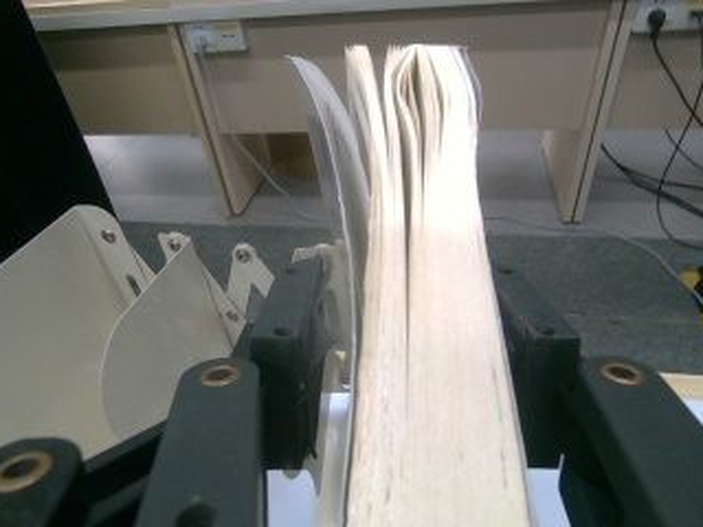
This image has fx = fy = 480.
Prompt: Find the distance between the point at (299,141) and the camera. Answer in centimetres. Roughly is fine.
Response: The z-distance from the camera to the point at (299,141) is 185 cm.

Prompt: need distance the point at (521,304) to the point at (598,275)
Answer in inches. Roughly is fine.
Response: The vector from the point at (521,304) to the point at (598,275) has a length of 58 in.

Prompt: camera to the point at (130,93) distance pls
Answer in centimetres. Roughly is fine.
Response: Along the camera's viewing axis, the point at (130,93) is 152 cm out.

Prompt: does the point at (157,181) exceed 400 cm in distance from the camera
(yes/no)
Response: No.

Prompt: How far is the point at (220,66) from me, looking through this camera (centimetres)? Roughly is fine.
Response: From the lens, the point at (220,66) is about 143 cm away.

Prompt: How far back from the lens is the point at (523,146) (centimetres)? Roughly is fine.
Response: The camera sees the point at (523,146) at a depth of 202 cm.

